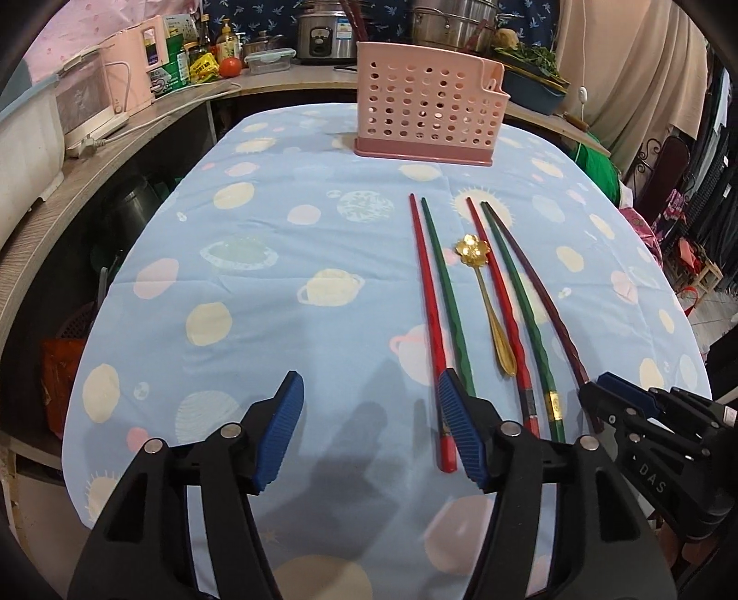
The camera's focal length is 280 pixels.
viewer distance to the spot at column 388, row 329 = 178 mm
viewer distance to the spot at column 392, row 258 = 215 mm
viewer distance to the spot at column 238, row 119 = 611 mm
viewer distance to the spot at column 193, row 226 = 228 mm
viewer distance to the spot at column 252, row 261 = 205 mm
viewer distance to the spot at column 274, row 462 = 73 mm
